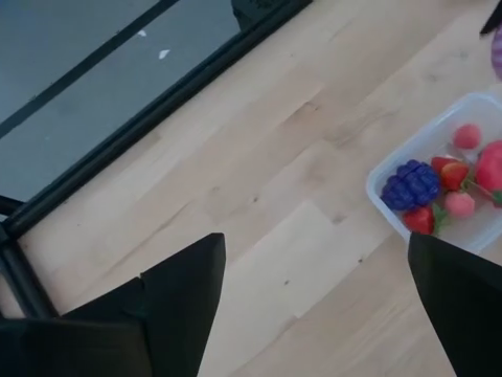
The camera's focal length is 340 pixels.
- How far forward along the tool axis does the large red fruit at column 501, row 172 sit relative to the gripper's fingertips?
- In the pointing direction, the distance still to close between the jaws and the large red fruit at column 501, row 172 is 22.3 cm.
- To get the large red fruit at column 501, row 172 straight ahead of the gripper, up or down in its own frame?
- In gripper coordinates, pointing straight at the large red fruit at column 501, row 172 requires the gripper to move down.
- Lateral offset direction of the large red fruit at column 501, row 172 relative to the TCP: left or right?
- To center on the large red fruit at column 501, row 172, the arm must translate right.
